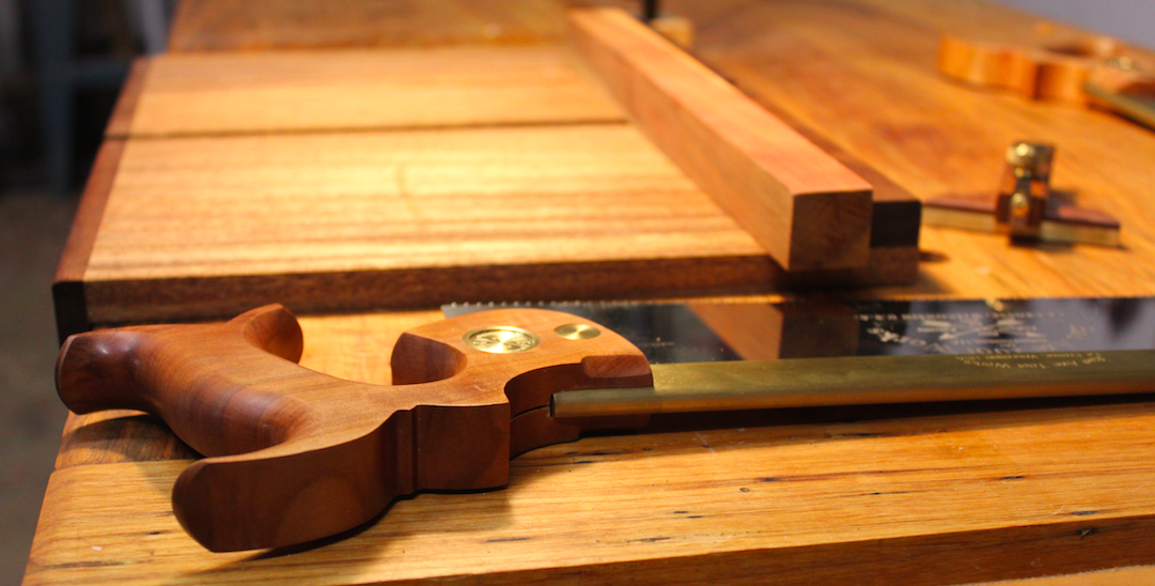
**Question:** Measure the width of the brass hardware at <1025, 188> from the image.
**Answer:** 1.7 centimetres.

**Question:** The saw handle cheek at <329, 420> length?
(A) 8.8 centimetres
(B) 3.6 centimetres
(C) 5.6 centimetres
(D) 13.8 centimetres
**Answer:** D

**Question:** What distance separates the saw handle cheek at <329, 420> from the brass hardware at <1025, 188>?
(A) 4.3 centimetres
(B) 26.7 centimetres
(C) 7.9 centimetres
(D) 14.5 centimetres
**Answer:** B

